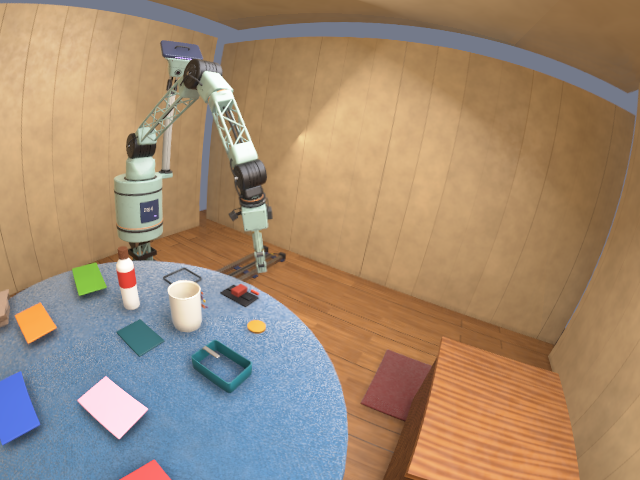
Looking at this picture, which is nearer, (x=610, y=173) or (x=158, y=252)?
(x=610, y=173)

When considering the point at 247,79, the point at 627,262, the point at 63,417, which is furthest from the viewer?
the point at 247,79

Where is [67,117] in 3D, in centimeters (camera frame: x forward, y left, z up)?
(154.2, 203.1, 98.5)

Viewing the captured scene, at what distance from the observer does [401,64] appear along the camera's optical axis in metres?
2.117

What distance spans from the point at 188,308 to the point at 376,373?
4.366 feet

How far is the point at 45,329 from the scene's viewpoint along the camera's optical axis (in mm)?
569

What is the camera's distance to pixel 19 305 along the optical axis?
62.0 centimetres

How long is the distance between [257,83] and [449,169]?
2174 millimetres

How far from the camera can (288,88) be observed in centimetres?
265.4

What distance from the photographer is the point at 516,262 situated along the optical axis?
2122 mm

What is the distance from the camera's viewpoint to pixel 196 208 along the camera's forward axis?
3289 mm

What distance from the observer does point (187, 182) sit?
9.943ft

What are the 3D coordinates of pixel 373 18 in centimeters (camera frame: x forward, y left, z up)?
(214.0, -50.6, 209.4)

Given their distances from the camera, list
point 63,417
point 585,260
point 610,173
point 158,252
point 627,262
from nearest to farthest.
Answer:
point 63,417, point 627,262, point 610,173, point 585,260, point 158,252

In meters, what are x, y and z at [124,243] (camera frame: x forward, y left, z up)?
(2.478, 1.991, -0.036)

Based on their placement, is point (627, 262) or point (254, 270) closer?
point (627, 262)

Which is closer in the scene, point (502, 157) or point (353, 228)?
point (502, 157)

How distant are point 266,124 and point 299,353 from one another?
2.647 meters

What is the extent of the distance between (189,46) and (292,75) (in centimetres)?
150.5

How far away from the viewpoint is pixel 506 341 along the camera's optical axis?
6.916 feet

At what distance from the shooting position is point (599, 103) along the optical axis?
138.9 centimetres

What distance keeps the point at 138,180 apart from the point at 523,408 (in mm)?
2128

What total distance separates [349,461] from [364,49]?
118.73 inches
